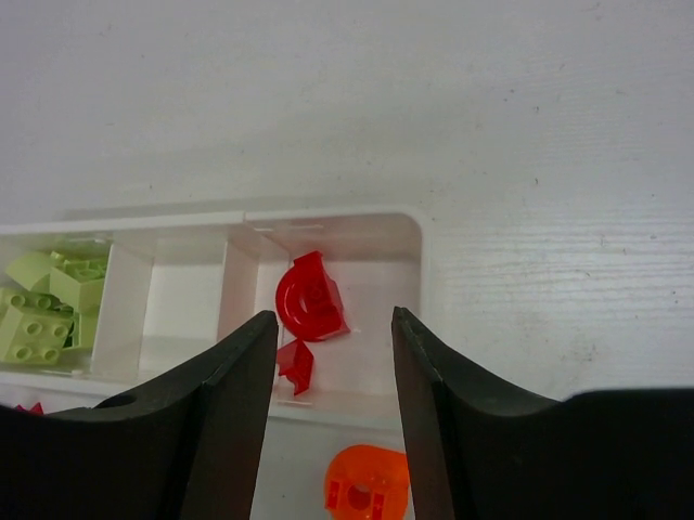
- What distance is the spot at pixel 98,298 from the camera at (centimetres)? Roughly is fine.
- 27 centimetres
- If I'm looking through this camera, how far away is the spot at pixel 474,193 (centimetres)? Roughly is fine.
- 25 centimetres
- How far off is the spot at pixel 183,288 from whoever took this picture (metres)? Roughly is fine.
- 0.29 metres
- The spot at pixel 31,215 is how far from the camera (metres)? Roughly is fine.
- 0.36 metres
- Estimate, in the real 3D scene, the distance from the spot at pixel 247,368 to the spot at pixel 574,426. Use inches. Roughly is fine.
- 3 inches
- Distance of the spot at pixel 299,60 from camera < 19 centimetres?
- No
